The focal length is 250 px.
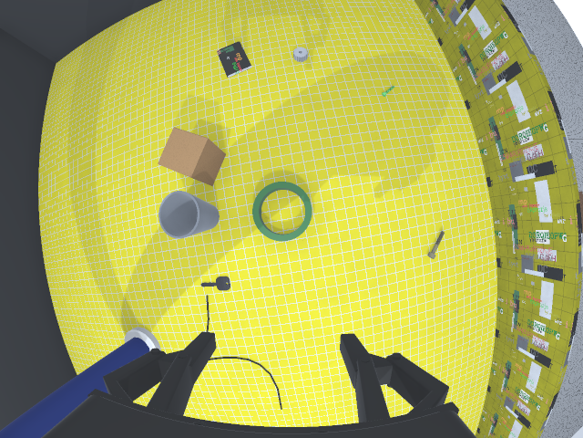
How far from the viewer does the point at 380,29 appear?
42.8cm

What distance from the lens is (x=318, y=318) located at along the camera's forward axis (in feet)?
1.393

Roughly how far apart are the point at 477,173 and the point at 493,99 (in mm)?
194

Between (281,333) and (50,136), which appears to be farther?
(50,136)

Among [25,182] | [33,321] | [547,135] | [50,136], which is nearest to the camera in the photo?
[547,135]

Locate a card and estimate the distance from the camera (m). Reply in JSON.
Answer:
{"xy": [233, 59], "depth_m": 0.440}

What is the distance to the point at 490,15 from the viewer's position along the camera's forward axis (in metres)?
0.286

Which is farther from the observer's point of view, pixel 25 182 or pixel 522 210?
pixel 25 182

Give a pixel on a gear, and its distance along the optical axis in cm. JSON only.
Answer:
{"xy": [300, 54], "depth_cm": 41.7}

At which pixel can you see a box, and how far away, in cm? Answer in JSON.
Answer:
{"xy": [192, 156], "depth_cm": 34.4}

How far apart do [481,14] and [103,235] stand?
976mm

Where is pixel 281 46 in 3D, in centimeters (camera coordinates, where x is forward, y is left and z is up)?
(43.7, 2.0, 35.4)

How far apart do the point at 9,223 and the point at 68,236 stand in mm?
199

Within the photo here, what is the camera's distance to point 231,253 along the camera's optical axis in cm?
43.3

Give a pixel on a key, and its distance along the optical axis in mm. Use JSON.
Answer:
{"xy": [219, 283], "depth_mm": 430}

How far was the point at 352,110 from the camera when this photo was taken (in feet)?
1.404

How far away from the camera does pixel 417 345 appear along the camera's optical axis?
414mm

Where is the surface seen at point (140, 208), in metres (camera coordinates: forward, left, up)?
(0.444, 0.302, 0.021)

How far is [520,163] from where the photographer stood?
0.367 m

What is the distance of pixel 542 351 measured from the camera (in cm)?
30.0

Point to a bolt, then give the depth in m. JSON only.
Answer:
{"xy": [435, 246], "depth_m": 0.406}

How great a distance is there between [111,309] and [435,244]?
691mm

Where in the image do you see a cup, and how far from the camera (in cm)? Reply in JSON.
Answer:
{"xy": [185, 214], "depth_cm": 39.5}
